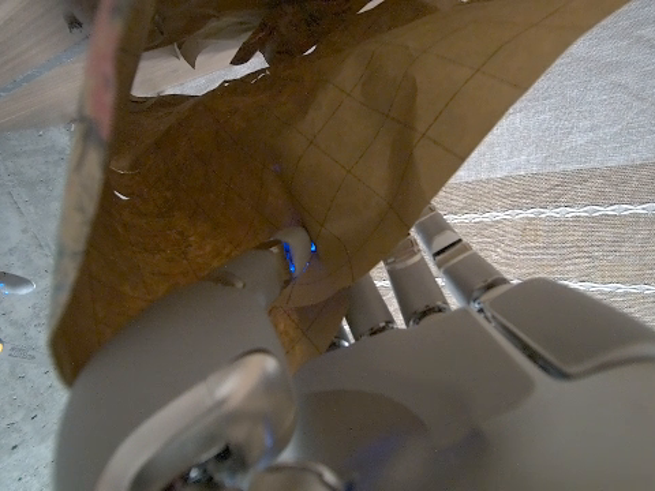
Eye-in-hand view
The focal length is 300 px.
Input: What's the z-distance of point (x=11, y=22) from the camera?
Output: About 24.4 cm
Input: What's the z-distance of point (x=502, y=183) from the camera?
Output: About 43.2 cm
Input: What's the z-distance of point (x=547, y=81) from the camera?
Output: About 37.1 cm
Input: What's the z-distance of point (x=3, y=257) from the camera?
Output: About 69.8 cm
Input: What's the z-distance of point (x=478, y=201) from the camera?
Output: About 45.5 cm
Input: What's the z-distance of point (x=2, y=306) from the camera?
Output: About 69.3 cm
